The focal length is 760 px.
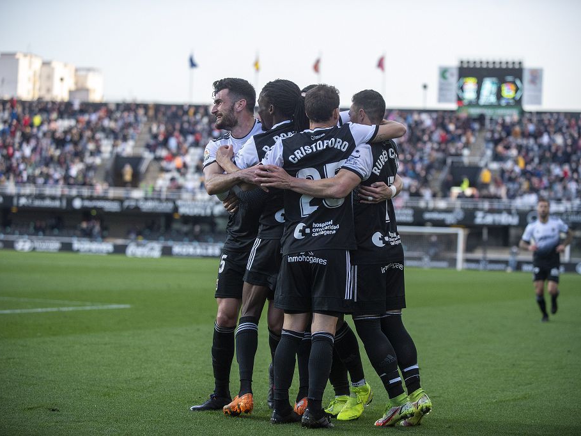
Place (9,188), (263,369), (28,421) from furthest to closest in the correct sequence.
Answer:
1. (9,188)
2. (263,369)
3. (28,421)

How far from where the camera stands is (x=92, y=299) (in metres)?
14.7

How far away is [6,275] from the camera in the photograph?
2042 centimetres

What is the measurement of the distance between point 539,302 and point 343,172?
999cm

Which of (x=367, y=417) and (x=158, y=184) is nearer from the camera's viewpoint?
(x=367, y=417)

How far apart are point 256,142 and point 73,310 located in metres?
8.13

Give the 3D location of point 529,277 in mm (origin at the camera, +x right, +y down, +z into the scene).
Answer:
(9504, 2351, 29895)

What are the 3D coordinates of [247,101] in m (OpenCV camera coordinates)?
(-0.33, -0.90, 5.86)

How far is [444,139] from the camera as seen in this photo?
4406 centimetres

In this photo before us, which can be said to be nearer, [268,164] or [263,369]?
[268,164]

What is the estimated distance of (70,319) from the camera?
36.8ft

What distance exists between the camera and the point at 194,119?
46.9 metres

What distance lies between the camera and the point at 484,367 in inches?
325

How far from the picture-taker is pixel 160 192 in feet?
131

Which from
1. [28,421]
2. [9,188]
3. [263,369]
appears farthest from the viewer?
[9,188]

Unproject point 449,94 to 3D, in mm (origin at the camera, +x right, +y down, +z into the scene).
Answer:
(10344, -8071, 49164)

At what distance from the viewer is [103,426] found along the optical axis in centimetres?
490

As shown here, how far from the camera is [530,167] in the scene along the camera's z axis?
131ft

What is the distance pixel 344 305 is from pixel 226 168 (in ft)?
4.30

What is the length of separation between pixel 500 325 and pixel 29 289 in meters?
9.86

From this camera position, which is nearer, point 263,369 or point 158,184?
point 263,369

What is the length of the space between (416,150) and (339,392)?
38057 millimetres

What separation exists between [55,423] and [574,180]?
122 ft
